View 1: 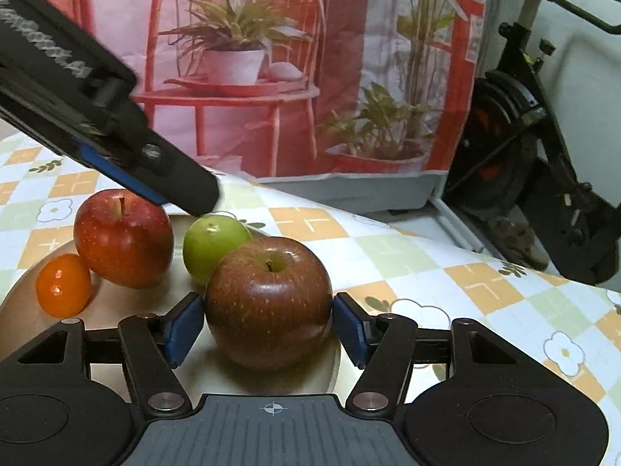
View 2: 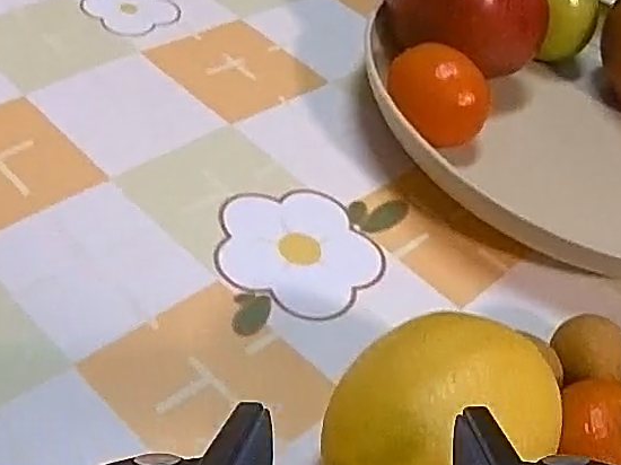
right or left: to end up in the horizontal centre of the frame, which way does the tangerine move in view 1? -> Right
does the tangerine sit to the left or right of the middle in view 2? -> Right
